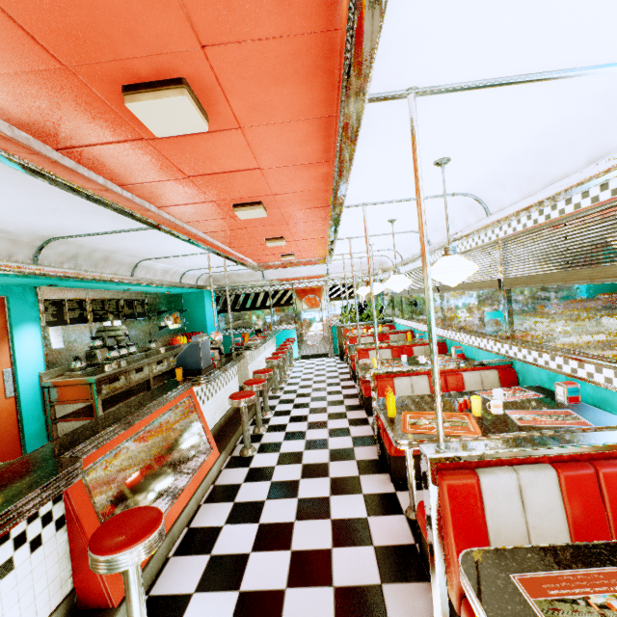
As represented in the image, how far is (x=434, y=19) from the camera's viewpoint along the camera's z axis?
1.28 metres

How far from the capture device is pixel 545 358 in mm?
3074

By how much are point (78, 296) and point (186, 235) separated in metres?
3.14

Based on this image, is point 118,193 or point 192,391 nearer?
point 118,193

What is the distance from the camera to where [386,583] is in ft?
7.02

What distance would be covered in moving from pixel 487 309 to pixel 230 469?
3938mm

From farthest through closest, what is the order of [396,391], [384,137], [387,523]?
[396,391], [387,523], [384,137]

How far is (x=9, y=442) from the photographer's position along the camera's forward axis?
4.36 meters

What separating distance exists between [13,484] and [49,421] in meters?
4.07

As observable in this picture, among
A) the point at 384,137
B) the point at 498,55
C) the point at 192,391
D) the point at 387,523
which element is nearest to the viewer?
the point at 498,55

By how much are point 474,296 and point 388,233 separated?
1.93 meters

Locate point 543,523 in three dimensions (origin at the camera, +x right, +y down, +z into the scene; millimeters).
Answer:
(1203, 1099, 1581)

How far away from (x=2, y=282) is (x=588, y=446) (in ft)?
20.8

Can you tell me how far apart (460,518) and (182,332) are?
9.42 meters

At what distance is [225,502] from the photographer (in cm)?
321

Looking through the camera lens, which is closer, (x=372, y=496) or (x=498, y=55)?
(x=498, y=55)

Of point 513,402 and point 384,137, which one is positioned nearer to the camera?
point 384,137

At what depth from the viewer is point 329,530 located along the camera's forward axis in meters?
2.68

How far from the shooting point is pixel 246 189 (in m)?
3.22

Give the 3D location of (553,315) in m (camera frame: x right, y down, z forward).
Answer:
(2.35, 0.07, 2.96)

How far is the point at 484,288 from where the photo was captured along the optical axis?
159 inches

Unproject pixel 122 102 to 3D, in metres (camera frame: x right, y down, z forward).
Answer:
(-1.06, -1.17, 1.76)

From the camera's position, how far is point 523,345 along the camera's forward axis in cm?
338
